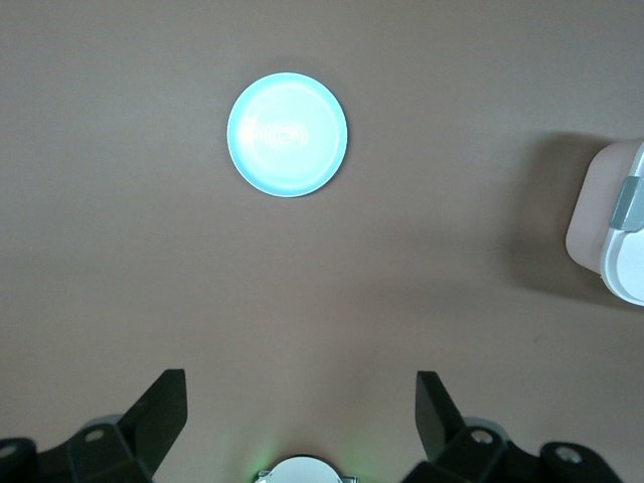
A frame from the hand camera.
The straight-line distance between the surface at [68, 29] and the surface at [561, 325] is 36.4 inches.
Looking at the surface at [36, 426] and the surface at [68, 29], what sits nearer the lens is the surface at [68, 29].
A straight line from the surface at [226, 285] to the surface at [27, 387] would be 17.0 inches long.
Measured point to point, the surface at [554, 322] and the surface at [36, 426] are 37.7 inches apart.
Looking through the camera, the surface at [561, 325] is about 25.9 inches away.
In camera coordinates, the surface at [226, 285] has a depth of 26.1 inches.
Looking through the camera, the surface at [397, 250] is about 25.3 inches away.
